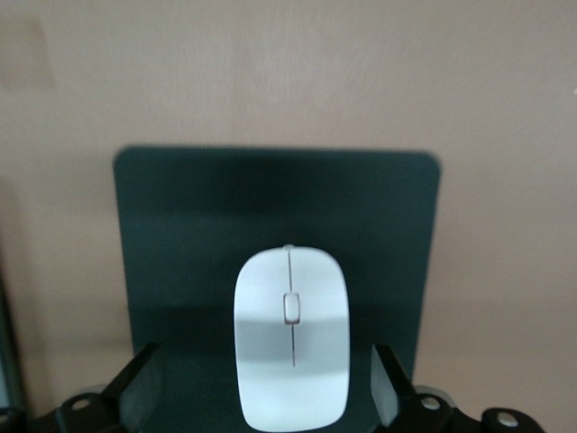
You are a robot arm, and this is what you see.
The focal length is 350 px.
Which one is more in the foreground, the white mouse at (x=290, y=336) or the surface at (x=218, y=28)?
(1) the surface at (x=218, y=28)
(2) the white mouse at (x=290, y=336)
1
